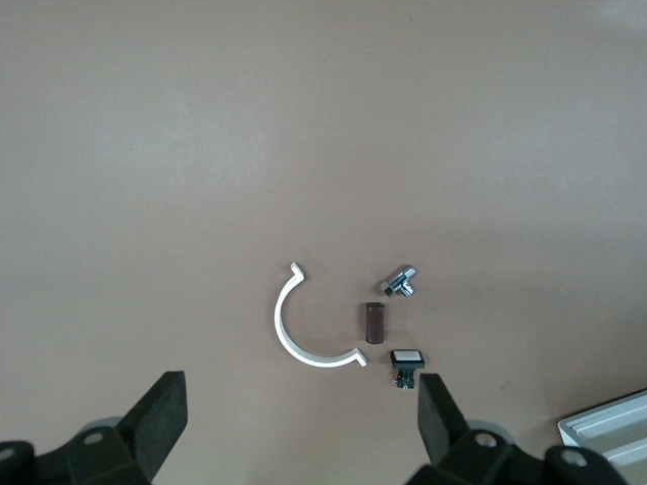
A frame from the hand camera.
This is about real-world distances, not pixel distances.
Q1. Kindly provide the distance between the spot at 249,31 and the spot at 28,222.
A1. approximately 0.455m

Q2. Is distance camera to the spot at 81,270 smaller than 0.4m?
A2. no

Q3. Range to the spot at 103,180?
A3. approximately 0.613m

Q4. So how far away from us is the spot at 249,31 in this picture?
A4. approximately 0.581m

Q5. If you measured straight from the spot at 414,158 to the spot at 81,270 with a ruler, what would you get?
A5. approximately 0.558m

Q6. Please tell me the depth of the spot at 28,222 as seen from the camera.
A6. approximately 0.623m

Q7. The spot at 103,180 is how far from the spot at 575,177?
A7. approximately 0.733m

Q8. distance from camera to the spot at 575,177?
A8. approximately 0.608m

